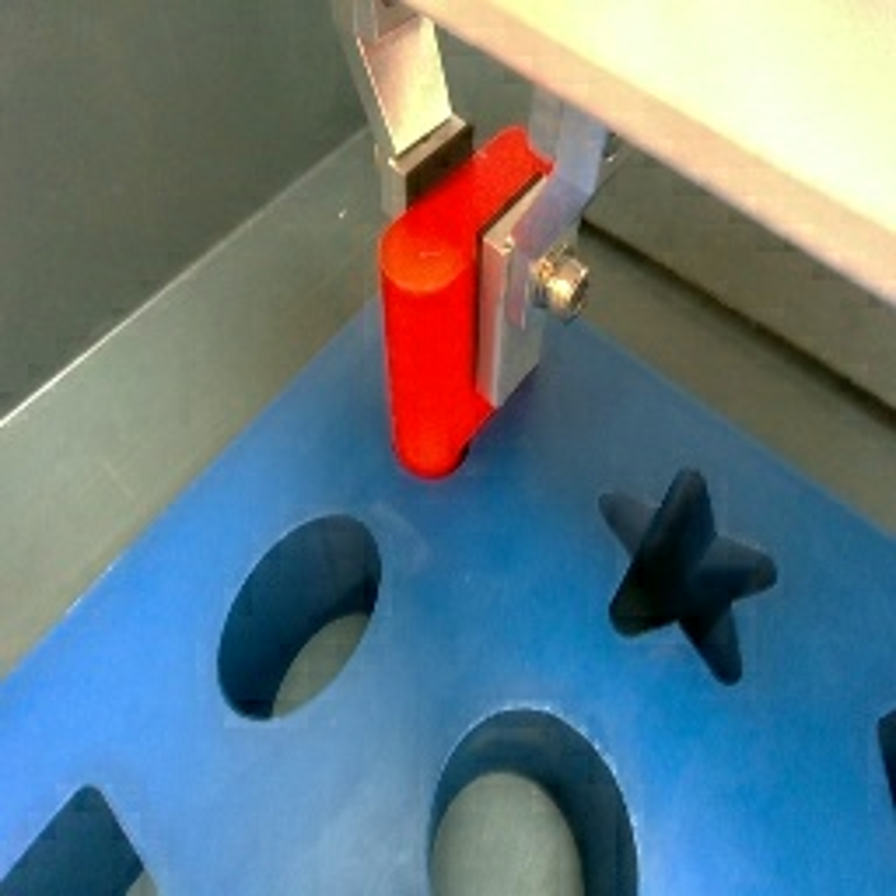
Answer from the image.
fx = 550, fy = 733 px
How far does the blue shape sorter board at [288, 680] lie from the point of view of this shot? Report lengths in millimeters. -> 172 millimetres
